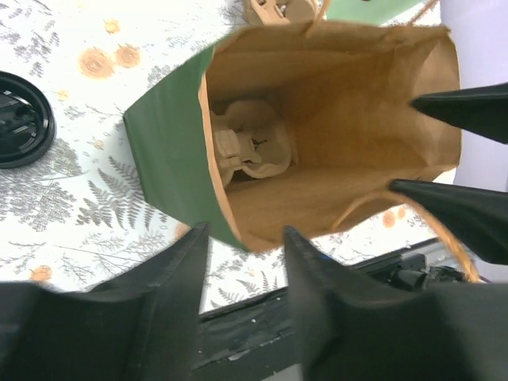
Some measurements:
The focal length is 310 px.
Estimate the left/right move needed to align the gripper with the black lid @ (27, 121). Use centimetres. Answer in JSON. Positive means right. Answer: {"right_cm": -22.2}
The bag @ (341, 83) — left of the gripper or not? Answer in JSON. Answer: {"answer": false}
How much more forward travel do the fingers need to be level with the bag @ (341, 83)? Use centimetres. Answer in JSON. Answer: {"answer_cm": 21.0}
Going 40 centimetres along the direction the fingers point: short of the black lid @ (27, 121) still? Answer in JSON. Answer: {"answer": false}
